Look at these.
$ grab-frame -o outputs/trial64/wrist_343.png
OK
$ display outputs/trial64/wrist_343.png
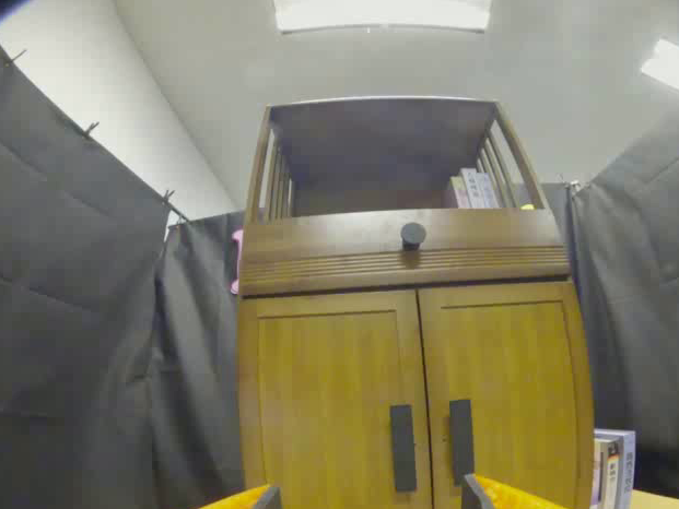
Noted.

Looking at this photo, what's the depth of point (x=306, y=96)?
1923 millimetres
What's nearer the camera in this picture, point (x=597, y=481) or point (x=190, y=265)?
Point (x=597, y=481)
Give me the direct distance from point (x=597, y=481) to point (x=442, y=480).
470 millimetres
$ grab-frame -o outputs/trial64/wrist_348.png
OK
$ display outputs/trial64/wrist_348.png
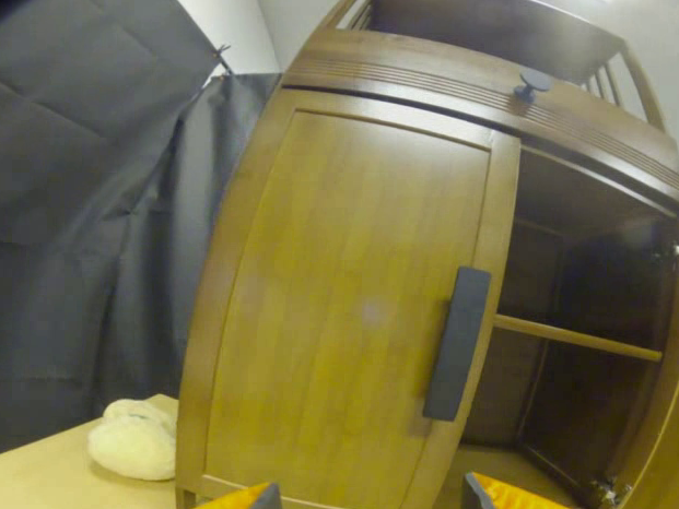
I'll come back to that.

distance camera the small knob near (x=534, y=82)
193 millimetres
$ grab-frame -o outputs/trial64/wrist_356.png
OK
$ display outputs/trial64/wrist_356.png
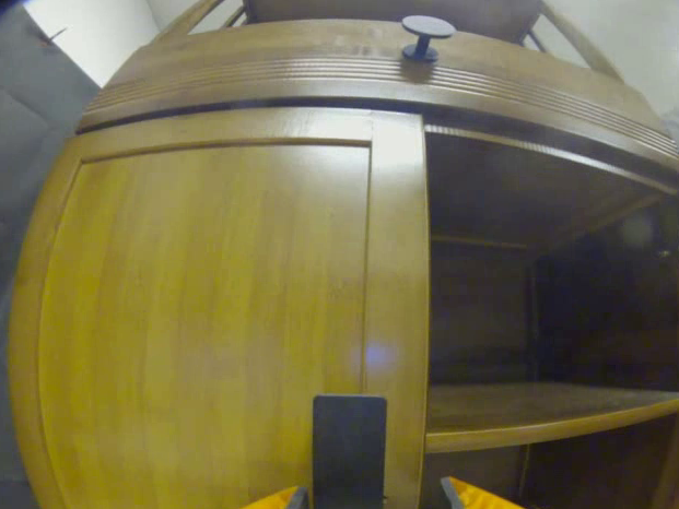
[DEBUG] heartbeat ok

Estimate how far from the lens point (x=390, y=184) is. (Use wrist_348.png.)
193 millimetres
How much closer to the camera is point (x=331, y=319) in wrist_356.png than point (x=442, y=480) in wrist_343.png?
125 millimetres
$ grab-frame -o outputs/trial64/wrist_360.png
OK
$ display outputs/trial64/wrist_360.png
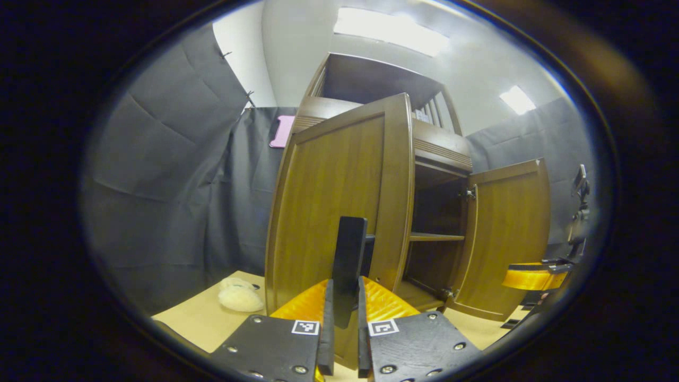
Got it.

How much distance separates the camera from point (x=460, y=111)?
628 millimetres
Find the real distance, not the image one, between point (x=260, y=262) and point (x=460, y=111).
1329 millimetres
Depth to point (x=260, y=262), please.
663 millimetres
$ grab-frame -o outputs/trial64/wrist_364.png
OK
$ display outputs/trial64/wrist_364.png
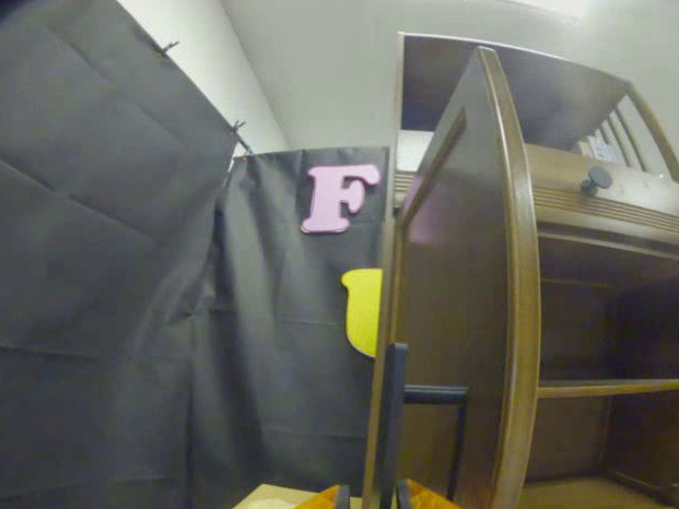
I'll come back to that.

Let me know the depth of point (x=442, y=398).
121 millimetres
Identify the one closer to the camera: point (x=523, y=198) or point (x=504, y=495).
Point (x=504, y=495)
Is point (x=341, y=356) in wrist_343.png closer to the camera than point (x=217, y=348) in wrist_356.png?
No
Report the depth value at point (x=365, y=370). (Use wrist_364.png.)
757 millimetres
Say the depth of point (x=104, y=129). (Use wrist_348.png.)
619 millimetres
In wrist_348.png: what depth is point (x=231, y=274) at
181 millimetres
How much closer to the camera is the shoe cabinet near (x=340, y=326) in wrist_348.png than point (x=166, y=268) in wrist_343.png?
789 millimetres
